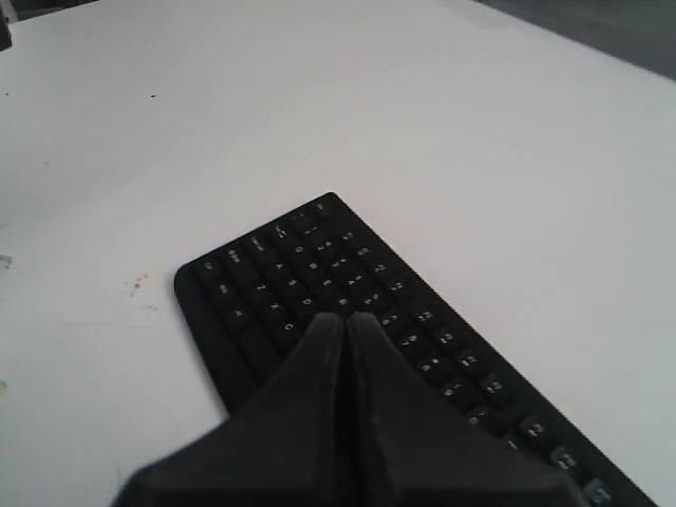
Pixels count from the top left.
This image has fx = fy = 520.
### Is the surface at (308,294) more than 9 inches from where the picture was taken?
yes

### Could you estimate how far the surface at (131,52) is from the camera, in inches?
25.2 inches

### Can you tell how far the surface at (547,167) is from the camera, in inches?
17.2 inches

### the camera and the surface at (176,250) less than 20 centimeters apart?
no

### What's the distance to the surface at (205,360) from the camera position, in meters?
0.324 meters

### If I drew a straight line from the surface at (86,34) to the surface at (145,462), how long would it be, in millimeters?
590 millimeters

